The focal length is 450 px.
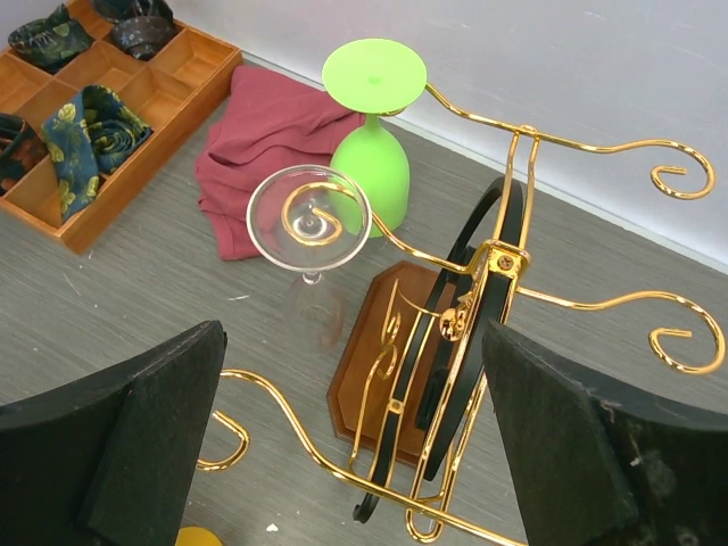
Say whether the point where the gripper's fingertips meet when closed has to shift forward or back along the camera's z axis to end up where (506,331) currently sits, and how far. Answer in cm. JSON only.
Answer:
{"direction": "back", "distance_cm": 2.0}

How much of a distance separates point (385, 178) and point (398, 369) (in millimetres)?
198

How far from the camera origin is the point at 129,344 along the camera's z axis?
486mm

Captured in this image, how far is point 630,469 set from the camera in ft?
0.226

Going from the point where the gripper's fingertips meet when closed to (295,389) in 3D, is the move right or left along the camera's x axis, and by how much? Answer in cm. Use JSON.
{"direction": "left", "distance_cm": 6.5}

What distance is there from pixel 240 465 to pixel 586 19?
0.560 metres

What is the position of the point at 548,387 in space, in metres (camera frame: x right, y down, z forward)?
(0.042, 0.024, 0.098)

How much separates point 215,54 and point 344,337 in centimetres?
45.3

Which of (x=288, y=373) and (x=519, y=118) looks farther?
(x=519, y=118)

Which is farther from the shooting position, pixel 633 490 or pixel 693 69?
pixel 693 69

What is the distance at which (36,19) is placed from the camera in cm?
64.1

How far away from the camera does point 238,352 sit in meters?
0.490

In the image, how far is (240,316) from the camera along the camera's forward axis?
0.507 meters

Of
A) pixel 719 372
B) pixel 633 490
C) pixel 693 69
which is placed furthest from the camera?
pixel 719 372

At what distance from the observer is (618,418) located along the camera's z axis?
7.3 centimetres

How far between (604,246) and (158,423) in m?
0.603

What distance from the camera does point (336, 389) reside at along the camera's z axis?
1.546ft

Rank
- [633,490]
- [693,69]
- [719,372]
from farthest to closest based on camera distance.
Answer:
[719,372]
[693,69]
[633,490]

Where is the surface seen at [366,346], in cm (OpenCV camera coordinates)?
(1.0, 7.4, 48.8)

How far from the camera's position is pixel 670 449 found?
0.197 ft

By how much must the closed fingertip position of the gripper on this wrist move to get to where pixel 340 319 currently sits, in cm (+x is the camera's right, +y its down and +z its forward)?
(-1.7, 2.9, 36.2)

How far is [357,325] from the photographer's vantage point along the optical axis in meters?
0.504

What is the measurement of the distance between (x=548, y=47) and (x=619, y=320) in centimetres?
32.4

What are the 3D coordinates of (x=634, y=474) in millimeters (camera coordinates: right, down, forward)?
(43, 30, 68)

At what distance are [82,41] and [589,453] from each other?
736 mm

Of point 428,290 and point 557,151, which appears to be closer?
point 428,290

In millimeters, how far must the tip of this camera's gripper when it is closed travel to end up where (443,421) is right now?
92
